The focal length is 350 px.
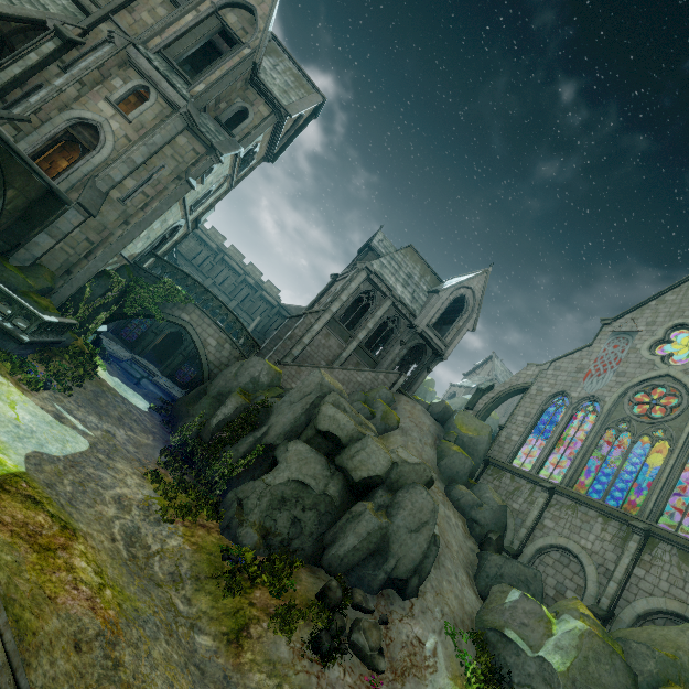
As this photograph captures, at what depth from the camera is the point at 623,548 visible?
16670 millimetres

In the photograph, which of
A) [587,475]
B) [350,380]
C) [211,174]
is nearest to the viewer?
[211,174]

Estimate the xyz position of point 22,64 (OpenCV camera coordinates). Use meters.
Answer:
(-15.75, -13.70, 17.38)

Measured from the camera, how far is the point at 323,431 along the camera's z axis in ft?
53.7

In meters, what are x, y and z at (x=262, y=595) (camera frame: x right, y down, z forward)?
(-2.55, 7.89, 11.09)

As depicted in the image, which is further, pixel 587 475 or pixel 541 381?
pixel 587 475

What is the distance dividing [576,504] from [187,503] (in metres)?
20.3

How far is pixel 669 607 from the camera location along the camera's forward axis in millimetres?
14405

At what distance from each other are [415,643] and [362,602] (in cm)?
211

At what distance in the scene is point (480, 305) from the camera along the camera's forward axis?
33.2m

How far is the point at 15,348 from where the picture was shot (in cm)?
1334

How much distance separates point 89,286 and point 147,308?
12.3 feet

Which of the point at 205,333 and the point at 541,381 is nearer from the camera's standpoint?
the point at 205,333

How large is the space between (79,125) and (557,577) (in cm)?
3304

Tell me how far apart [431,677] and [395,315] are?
2429cm

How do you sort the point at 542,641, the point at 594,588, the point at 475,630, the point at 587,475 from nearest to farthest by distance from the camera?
the point at 542,641, the point at 475,630, the point at 594,588, the point at 587,475

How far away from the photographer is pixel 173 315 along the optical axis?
22.1 meters

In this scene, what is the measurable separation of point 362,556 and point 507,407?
183 ft

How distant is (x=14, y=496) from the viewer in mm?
7613

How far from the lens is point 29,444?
400 inches

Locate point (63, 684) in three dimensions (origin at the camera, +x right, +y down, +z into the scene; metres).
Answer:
(-4.05, 4.90, 5.13)

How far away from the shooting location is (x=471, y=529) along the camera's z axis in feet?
66.9

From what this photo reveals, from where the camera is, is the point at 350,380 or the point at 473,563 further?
the point at 350,380
